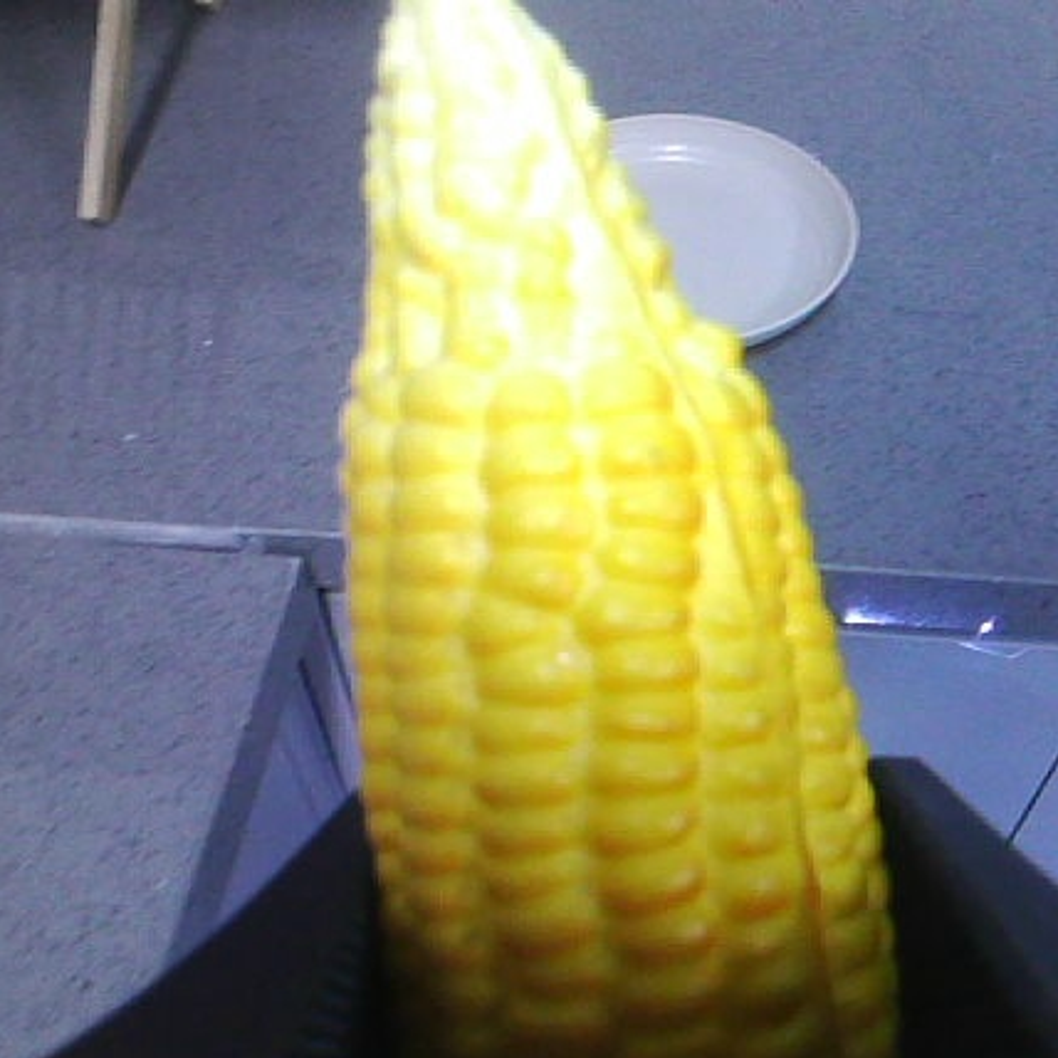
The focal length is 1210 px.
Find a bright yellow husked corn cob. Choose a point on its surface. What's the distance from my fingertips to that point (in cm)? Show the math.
Where the fingertips would meet: pixel (641, 848), depth ≈ 12.0 cm
Bright yellow husked corn cob: pixel (621, 809), depth ≈ 8.8 cm
Forward = object depth - fingertip depth = 8.8 - 12.0 = -3.2 cm
Right of the fingertips ≈ -0.1 cm
Down from the fingertips ≈ -1.1 cm
Distance = √(forward² + right² + down²) = √((-3.2)² + (-0.1)² + (-1.1)²) = 3.4 cm
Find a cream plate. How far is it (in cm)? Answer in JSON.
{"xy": [757, 221], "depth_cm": 73.2}
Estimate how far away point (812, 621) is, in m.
0.102
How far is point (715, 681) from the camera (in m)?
0.092
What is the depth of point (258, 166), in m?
0.759
